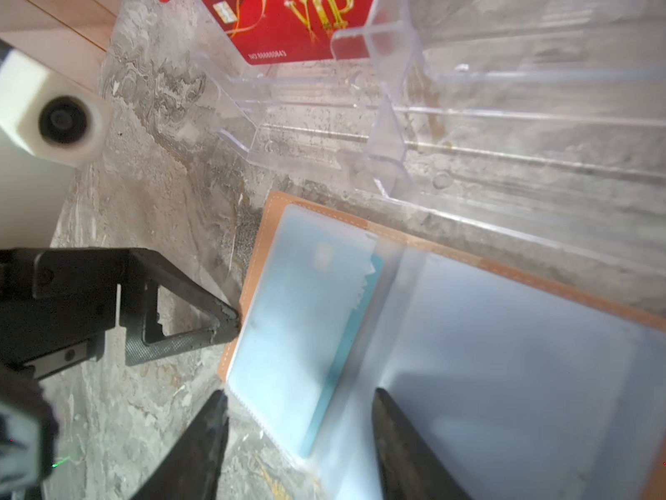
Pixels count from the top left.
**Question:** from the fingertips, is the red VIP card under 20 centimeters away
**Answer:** Yes

